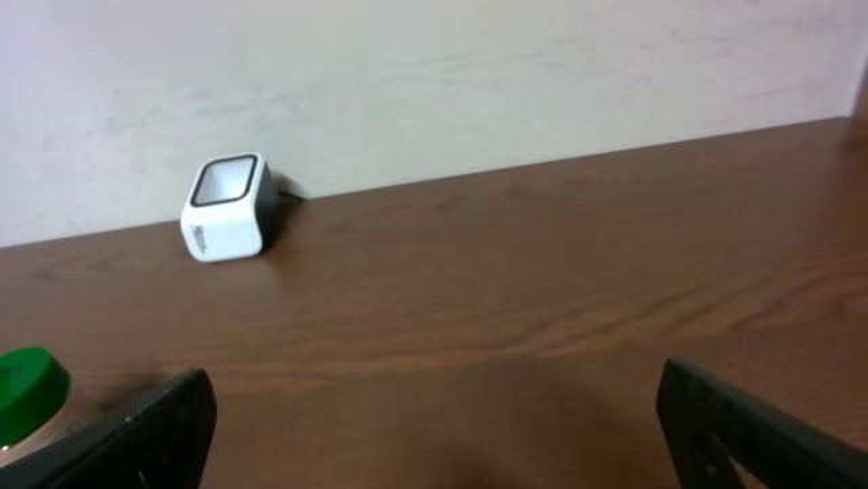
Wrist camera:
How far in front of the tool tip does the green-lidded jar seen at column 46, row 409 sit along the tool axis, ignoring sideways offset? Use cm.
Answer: about 11.0 centimetres
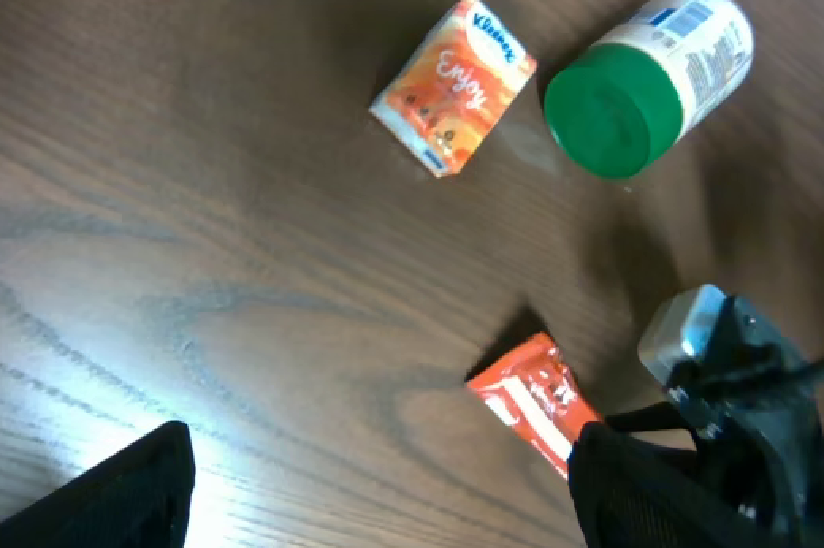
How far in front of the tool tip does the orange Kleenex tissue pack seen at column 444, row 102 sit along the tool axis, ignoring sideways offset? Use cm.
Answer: about 18.0 centimetres
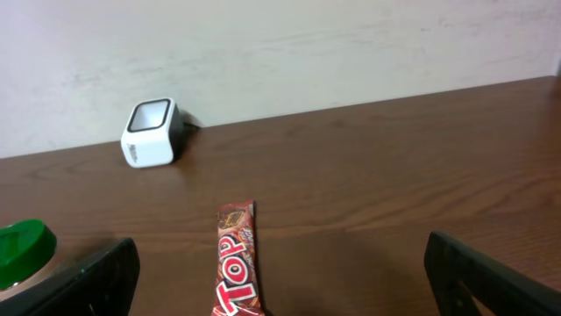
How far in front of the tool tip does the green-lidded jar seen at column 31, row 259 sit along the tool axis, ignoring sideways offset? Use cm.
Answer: about 11.2 centimetres
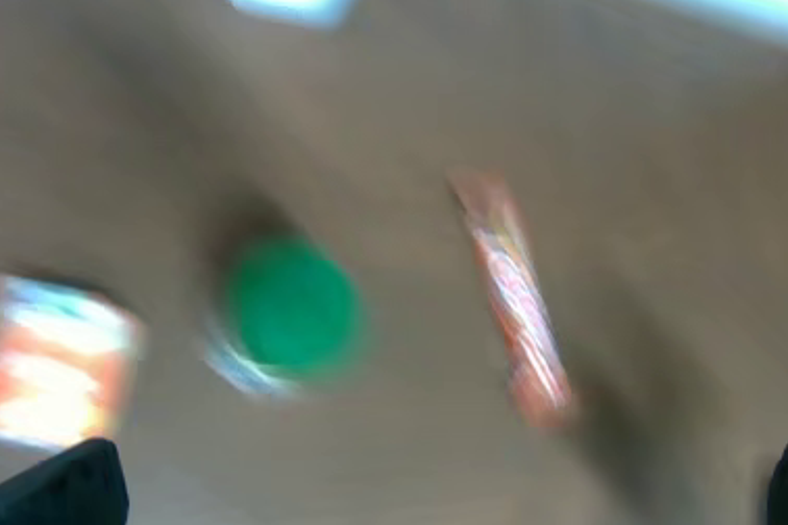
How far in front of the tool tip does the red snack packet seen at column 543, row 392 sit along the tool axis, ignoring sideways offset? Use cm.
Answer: about 34.2 centimetres
